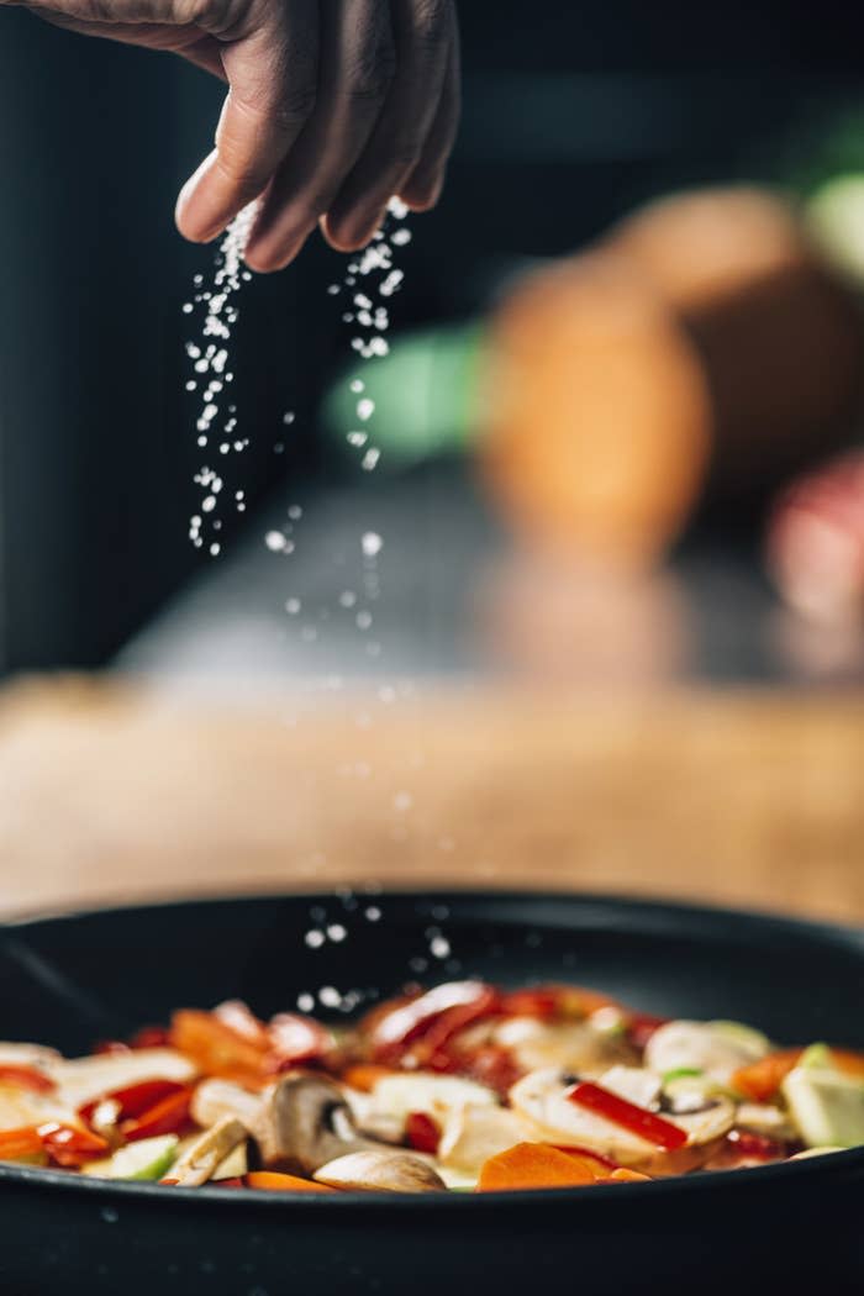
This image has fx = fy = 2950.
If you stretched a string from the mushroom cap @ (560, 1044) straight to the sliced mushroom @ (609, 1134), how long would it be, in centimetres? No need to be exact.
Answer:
13
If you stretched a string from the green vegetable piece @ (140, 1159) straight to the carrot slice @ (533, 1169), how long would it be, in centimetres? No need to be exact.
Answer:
12
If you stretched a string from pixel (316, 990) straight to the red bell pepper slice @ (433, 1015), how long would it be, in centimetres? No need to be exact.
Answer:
9
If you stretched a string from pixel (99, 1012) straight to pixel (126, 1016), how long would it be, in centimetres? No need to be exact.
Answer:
1
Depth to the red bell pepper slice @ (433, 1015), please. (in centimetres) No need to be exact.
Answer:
97
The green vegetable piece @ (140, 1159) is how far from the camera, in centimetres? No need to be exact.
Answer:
81
